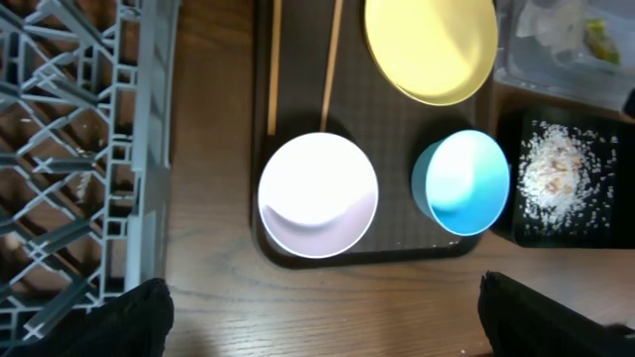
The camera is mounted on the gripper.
Would you say the spot at pixel (x=179, y=121) or the spot at pixel (x=479, y=104) is farther from the camera?
The spot at pixel (x=479, y=104)
Can you tell how far the spot at pixel (x=292, y=206) is from the camera? (Unit: m)
Roughly 0.343 metres
Give the depth of the spot at pixel (x=615, y=237) relative to the camera. (Unit: m)
Roughly 0.515 metres
Depth of the spot at pixel (x=282, y=120) from the viewer? (Unit: m)
Roughly 0.338 metres
How far back from the lens is the spot at pixel (x=177, y=178)? (Unit: m)
Roughly 0.311 metres
